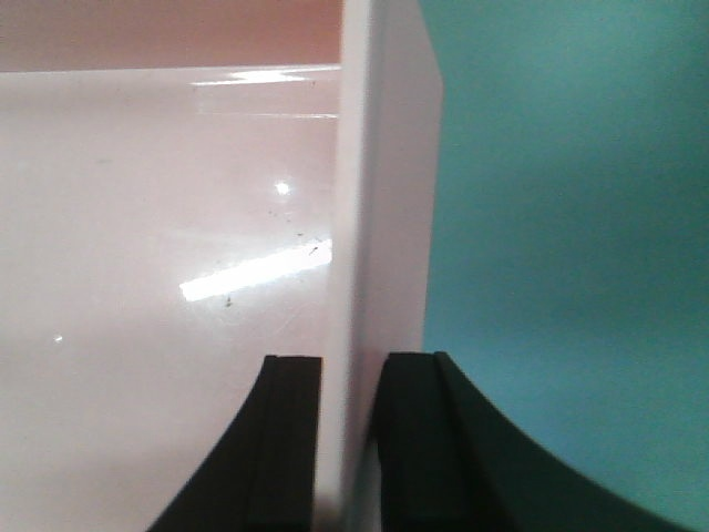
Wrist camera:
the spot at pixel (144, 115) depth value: 8 inches
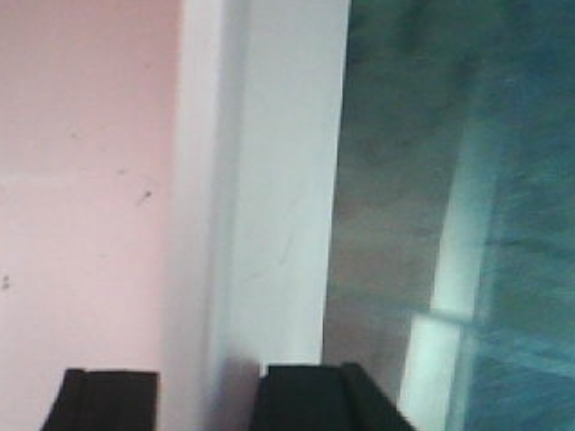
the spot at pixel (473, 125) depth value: 9 inches
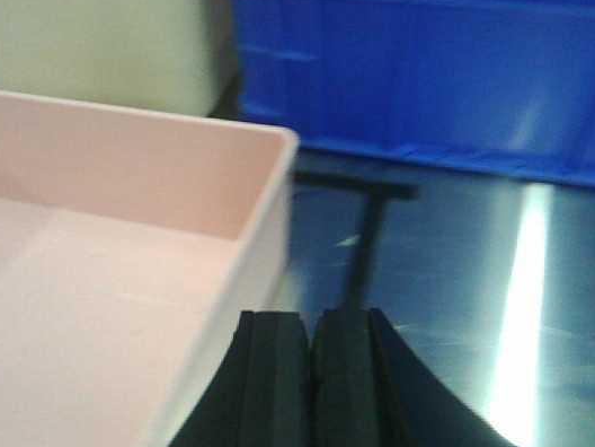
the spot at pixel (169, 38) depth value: 16 inches
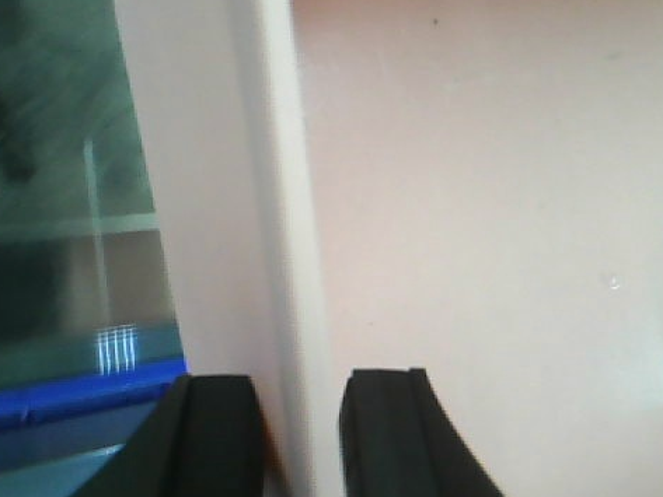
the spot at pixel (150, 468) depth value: 3 inches
